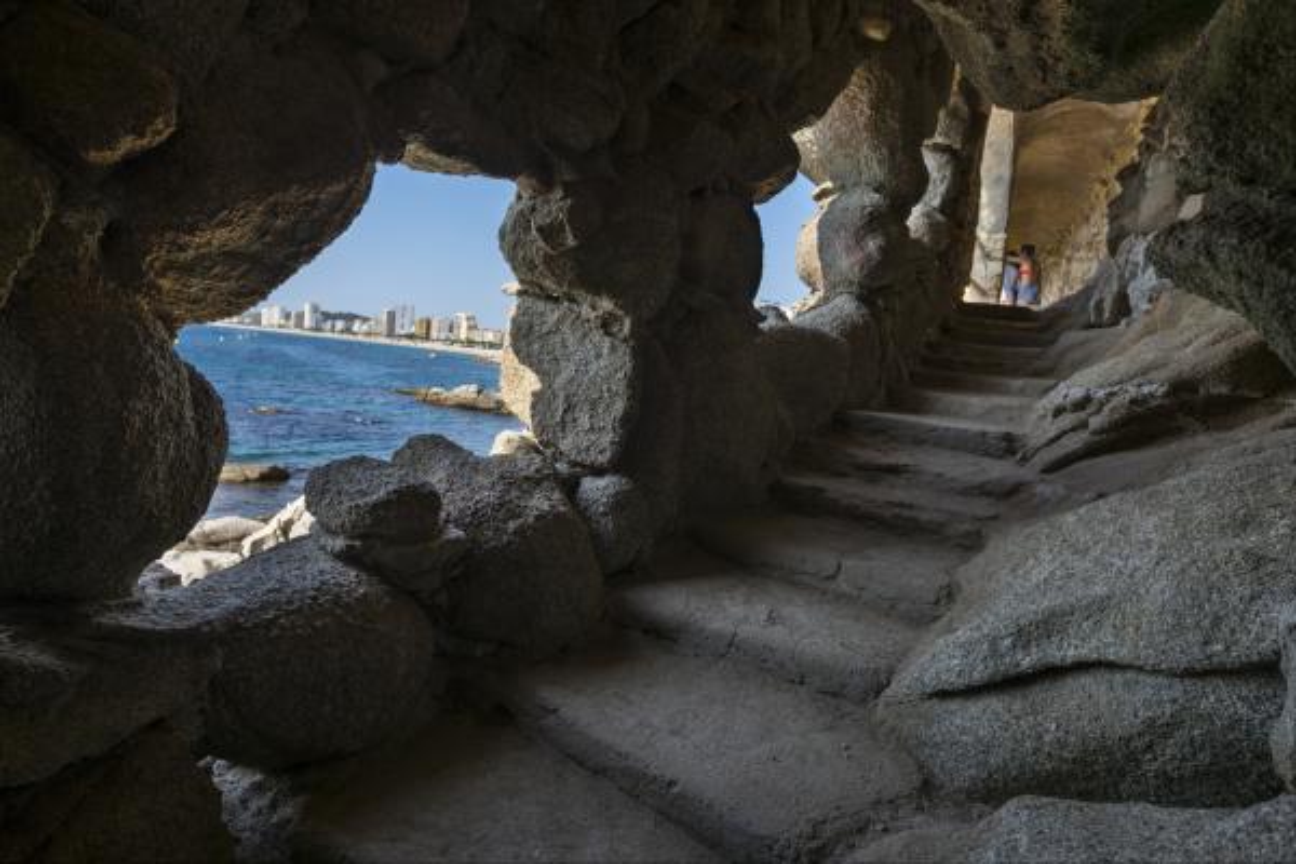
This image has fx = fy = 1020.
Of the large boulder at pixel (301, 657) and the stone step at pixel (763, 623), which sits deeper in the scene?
the stone step
